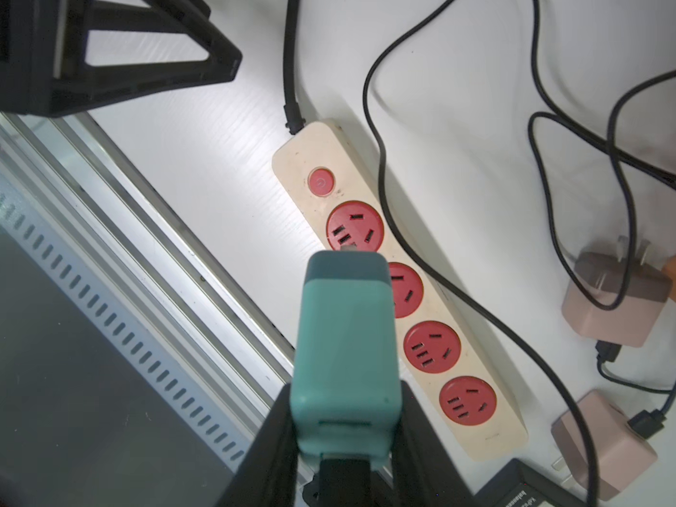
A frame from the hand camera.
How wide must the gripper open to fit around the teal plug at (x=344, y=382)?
2.5 centimeters.
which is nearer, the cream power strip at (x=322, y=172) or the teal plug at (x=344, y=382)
The teal plug.
